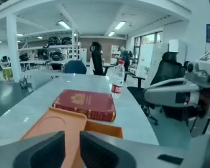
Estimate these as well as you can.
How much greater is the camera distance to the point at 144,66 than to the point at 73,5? 8 feet
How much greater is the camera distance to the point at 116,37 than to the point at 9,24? 13 feet
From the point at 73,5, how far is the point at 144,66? 14 feet
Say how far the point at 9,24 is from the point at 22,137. 11 feet
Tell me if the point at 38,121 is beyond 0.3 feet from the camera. Yes
